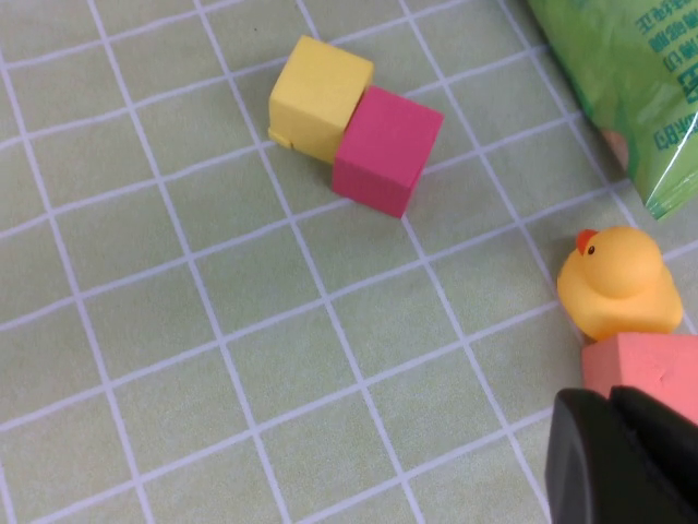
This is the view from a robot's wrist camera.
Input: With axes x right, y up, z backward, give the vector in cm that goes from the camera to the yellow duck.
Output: (11.0, -0.7, -26.9)
